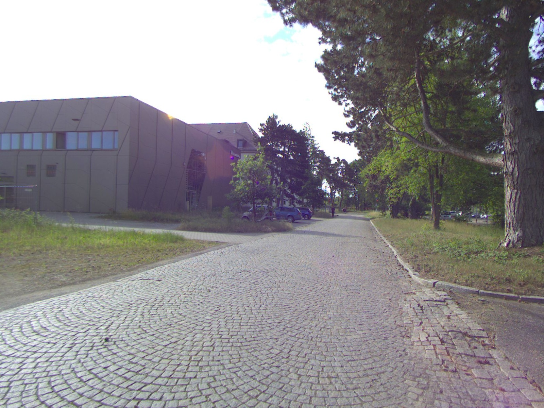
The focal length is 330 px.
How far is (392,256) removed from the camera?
10.4 meters

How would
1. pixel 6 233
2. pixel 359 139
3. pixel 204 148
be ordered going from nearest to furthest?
pixel 6 233 → pixel 359 139 → pixel 204 148

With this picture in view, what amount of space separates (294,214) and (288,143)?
1310 inches

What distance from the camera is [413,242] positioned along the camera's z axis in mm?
12139

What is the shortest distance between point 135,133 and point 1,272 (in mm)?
25842

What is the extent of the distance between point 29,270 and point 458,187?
23072mm

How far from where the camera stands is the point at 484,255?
7.84m

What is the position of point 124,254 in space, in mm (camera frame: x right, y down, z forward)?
(-4015, 1317, 9313)

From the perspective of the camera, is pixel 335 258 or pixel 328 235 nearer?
pixel 335 258

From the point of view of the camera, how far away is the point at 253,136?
61.2 meters

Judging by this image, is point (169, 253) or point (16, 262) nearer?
point (16, 262)

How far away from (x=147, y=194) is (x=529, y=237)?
30.4m

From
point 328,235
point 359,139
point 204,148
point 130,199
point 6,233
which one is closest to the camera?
point 6,233

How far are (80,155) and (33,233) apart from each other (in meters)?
20.8

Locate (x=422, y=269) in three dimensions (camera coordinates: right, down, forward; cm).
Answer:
(334, 141, 732)

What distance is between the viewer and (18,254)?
344 inches

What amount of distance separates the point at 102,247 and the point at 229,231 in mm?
7673

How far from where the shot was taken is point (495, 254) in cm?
788

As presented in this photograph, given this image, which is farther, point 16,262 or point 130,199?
point 130,199

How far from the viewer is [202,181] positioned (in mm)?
43429

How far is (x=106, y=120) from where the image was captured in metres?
30.0

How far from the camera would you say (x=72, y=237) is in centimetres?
1138

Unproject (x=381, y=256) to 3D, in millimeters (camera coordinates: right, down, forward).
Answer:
(3391, 1565, 10202)
